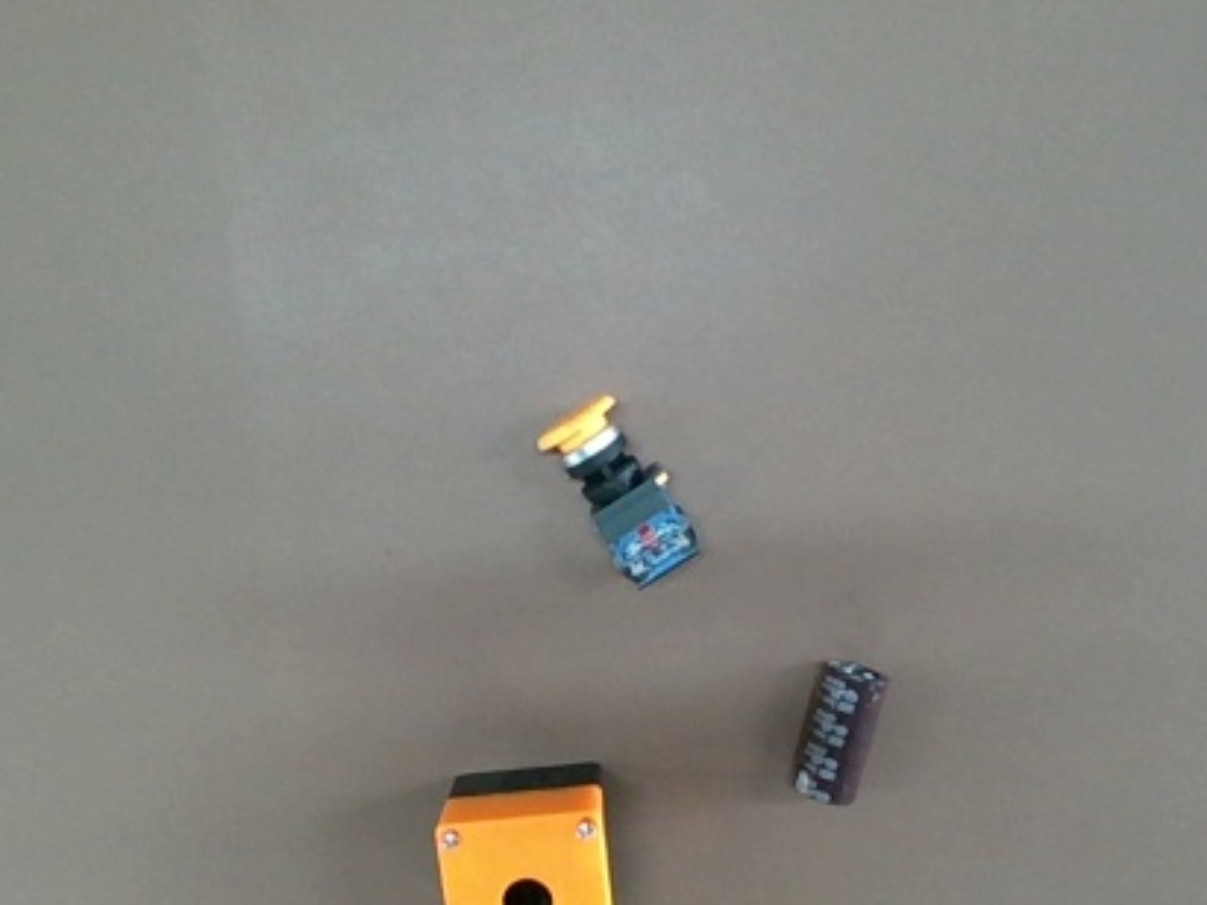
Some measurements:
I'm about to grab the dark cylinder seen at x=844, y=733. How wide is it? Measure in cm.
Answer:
3.2 cm
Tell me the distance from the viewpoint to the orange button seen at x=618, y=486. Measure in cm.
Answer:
48.7 cm
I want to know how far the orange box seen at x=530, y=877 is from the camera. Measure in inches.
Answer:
19.2 in
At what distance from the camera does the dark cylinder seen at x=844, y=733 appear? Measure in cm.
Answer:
51.1 cm
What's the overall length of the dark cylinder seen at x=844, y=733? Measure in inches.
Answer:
2.6 in
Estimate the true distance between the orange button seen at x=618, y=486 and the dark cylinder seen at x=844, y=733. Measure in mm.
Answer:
151 mm
